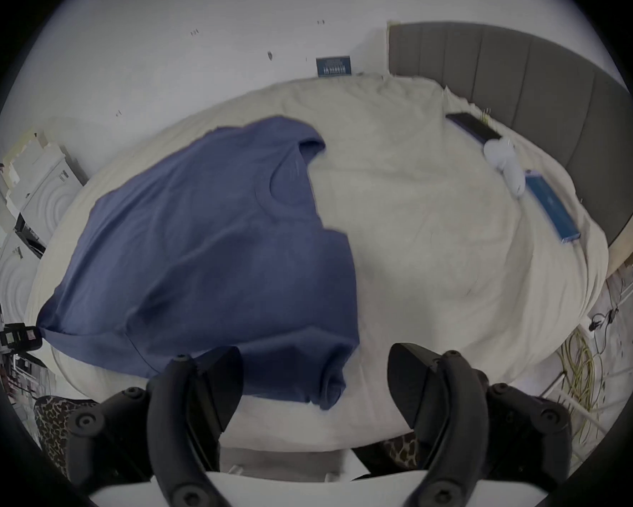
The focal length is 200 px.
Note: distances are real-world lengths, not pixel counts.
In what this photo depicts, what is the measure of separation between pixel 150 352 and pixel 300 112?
1.612 feet

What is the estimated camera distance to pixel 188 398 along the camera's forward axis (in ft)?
0.13

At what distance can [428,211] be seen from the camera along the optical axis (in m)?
0.19

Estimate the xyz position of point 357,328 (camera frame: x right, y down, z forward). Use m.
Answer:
(0.030, 0.056, 0.142)

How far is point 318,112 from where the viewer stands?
0.37m

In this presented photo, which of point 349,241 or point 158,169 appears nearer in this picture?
point 349,241

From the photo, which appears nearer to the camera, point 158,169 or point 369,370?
point 369,370

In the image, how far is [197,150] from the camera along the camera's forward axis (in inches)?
13.02

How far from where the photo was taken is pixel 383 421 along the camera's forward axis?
0.11m

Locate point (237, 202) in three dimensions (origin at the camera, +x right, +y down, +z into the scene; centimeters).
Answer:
(-9.8, -6.3, 23.3)

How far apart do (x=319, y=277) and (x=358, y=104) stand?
426mm

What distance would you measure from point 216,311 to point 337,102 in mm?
502

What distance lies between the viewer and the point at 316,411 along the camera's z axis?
11.6 cm

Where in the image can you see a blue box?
[550, 208]

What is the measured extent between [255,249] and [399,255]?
5.28 inches

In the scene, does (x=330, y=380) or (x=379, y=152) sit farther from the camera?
(x=379, y=152)

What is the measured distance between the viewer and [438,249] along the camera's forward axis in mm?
168

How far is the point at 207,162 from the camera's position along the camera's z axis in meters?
0.31
